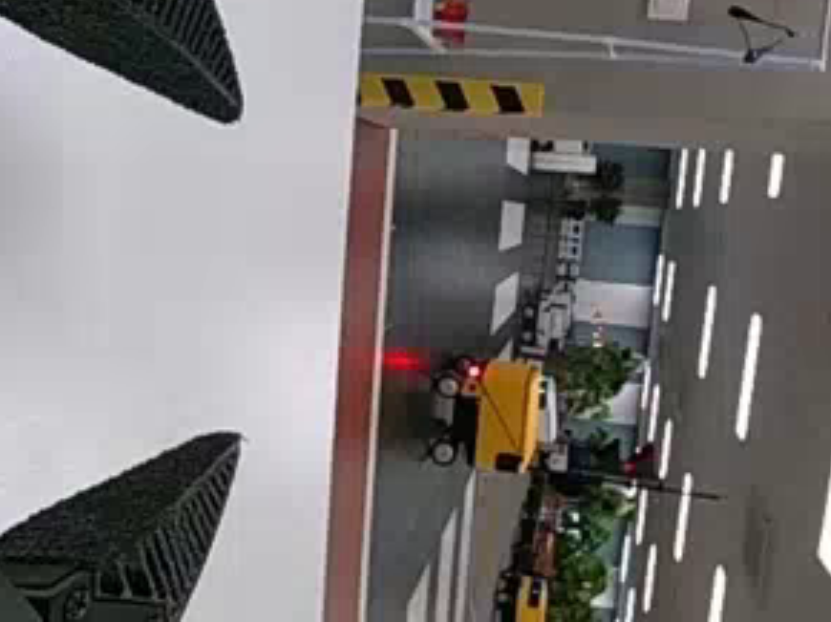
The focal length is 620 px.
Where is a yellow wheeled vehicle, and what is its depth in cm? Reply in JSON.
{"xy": [494, 388], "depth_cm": 440.4}
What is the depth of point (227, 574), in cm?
39.8
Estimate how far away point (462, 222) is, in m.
4.95
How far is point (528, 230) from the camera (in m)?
9.11
